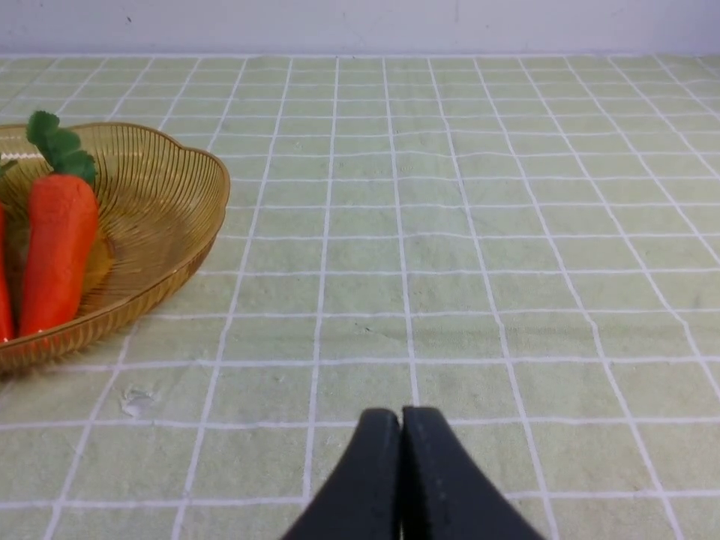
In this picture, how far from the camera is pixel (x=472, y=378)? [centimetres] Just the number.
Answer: 33.2
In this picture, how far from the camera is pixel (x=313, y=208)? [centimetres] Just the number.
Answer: 47.6
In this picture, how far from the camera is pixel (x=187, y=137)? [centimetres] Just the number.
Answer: 57.3
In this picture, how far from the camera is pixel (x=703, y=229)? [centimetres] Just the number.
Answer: 45.0
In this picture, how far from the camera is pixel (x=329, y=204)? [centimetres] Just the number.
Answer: 48.0
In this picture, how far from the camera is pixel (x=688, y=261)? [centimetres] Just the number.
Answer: 41.7
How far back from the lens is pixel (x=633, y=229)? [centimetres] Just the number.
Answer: 44.8
